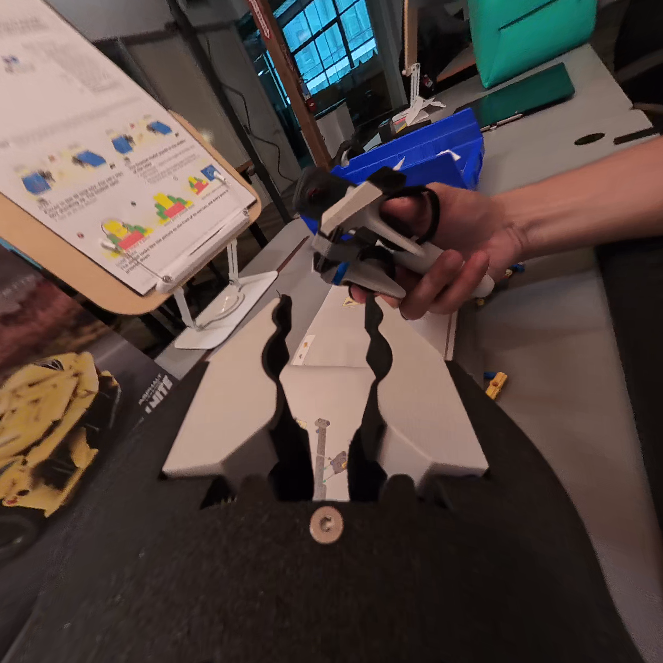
Question: what's the gap in depth from the grey table at column 538, row 358 to the open instruction booklet at column 344, row 344
Tell me briefly.
Answer: by 11.7 cm

Question: Need the farther of the spot at column 122, row 472 and the spot at column 555, row 360 from the camera. Tell me briefly.
Answer: Looks like the spot at column 555, row 360.

Question: Are the camera and the instruction sheet at column 107, row 161 less than 23 cm apart?
Answer: nope

Question: Kindly provide the distance between the spot at column 555, row 360 and the grey table at column 538, row 358. Tell me briefly.
Answer: Best guess: 1.0 cm.

Question: I want to know how far the spot at column 525, row 483 is from the camera. Tell me briefly.
Answer: Looks like 6.0 cm.

Question: Could you estimate how far the spot at column 317, row 596 is from the camera? Tell me briefly.
Answer: Roughly 4.2 cm.

